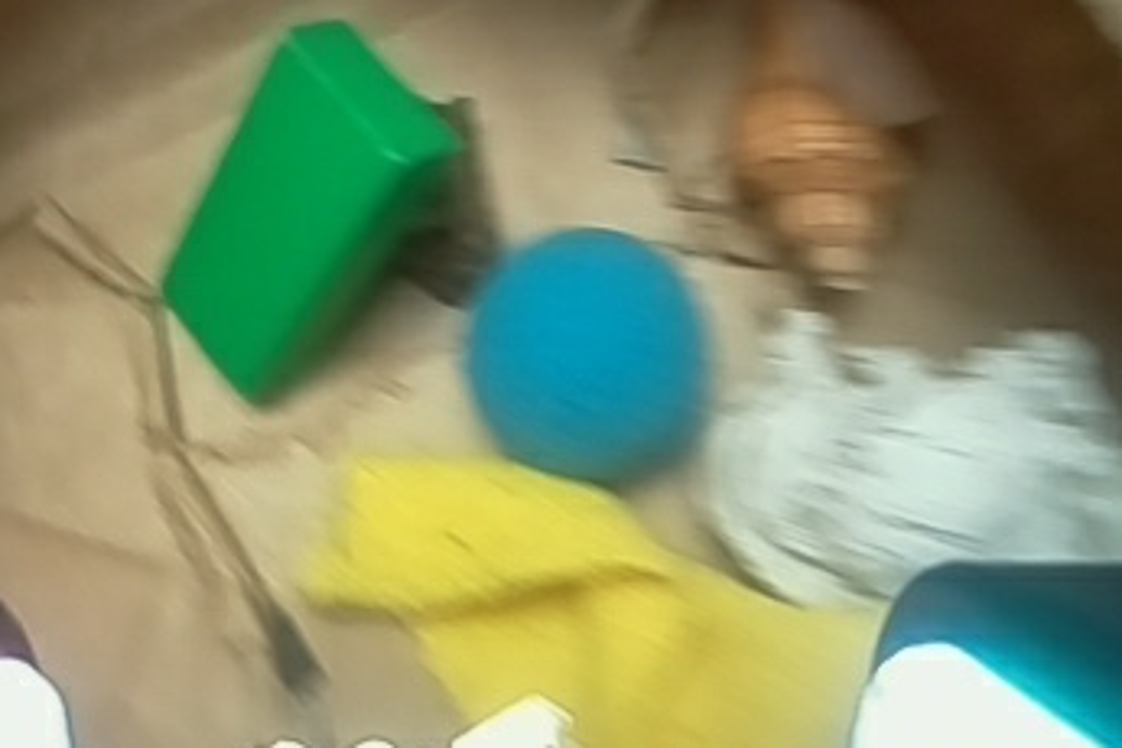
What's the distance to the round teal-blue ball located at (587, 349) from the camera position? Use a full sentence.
Looking through the camera, the round teal-blue ball located at (587, 349) is about 16.9 cm away.
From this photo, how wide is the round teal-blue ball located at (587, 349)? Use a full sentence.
The breadth of the round teal-blue ball located at (587, 349) is about 4.0 cm.
